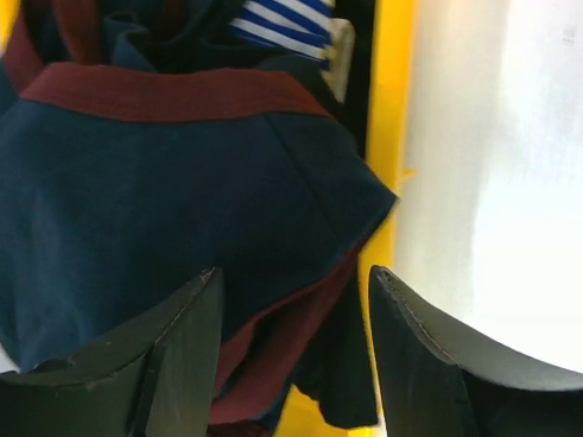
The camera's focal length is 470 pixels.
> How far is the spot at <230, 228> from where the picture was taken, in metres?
0.152 metres
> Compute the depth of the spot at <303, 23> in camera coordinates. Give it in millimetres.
219 millimetres
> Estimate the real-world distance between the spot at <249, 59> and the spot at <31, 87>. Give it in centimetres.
8.8 centimetres
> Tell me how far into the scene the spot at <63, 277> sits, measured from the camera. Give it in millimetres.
152 millimetres
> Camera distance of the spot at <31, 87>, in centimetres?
17.0 centimetres
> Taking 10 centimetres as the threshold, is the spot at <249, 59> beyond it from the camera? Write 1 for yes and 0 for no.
1
